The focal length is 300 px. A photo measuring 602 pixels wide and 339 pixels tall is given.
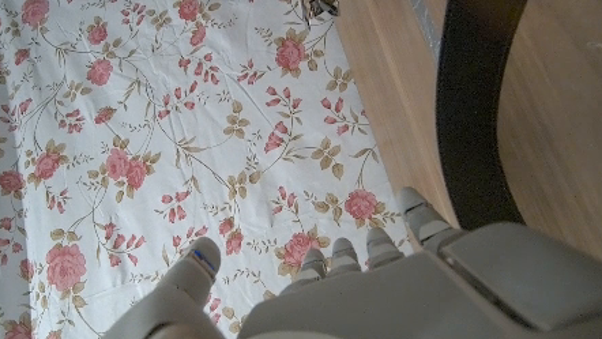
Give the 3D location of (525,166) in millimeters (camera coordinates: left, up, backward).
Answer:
(-129, 0, -192)

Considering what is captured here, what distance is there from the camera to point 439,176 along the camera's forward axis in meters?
0.31

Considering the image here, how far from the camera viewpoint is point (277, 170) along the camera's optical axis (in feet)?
1.73

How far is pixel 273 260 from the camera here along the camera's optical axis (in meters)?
0.49

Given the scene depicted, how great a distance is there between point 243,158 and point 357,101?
0.22 m

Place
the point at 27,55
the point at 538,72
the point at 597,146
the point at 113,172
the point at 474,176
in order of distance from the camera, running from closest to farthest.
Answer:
the point at 597,146 < the point at 538,72 < the point at 474,176 < the point at 113,172 < the point at 27,55

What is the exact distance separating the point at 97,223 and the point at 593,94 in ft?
2.13

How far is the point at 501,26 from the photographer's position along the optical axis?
0.17 m

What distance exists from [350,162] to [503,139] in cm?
31.5

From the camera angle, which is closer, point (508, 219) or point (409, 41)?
point (508, 219)

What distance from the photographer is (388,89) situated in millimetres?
389

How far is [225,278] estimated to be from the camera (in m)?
0.48

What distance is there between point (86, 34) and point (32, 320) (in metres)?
0.56

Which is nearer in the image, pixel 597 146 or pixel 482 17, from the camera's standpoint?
pixel 597 146

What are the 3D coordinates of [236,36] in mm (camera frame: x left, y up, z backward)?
(130, 238, -608)

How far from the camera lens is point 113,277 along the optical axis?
1.633ft

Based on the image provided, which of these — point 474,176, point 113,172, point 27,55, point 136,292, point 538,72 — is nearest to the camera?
point 538,72

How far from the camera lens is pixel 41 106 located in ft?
2.01

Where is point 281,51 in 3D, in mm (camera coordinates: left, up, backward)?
(41, 201, -587)

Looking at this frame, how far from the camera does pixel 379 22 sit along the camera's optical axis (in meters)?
0.37

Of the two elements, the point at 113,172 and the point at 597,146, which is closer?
the point at 597,146

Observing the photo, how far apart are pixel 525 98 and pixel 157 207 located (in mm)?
530

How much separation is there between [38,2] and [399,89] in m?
0.87
